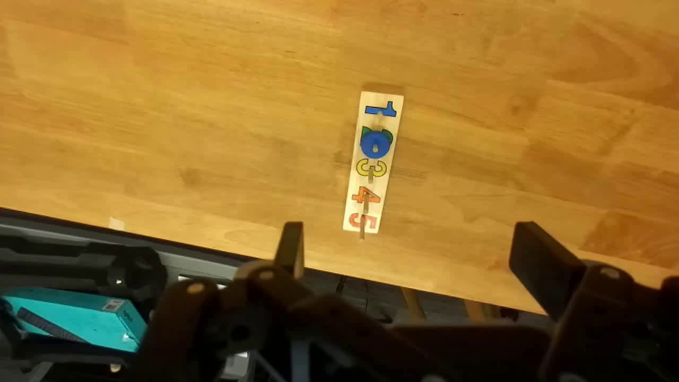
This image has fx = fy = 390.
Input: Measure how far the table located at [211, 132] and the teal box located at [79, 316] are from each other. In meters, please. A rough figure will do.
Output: 0.80
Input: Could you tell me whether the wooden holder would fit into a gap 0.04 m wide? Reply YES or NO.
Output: NO
